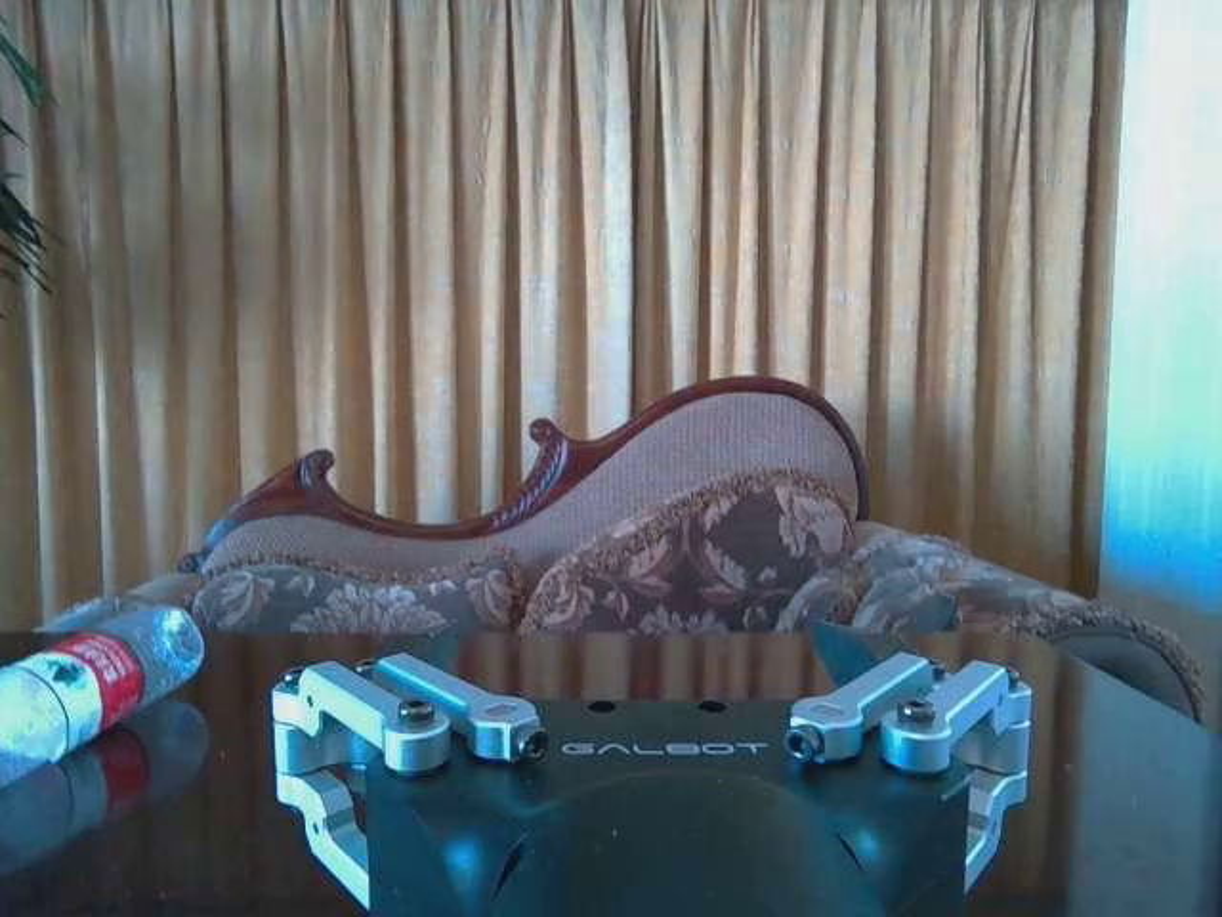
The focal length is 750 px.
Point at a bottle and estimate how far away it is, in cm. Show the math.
Location: (65, 692)
Endpoints: (68, 639), (108, 725)
Apparent span = √((108 - 68)² + (725 - 639)²) = 95 px
Real span ≈ 6.0 cm
Distance = focal length · real span / apparent span = 750 · 6.0 / 95 = 47.4 cm
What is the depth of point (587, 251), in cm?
233.6
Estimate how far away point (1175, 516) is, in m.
1.781
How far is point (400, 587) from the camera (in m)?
1.638
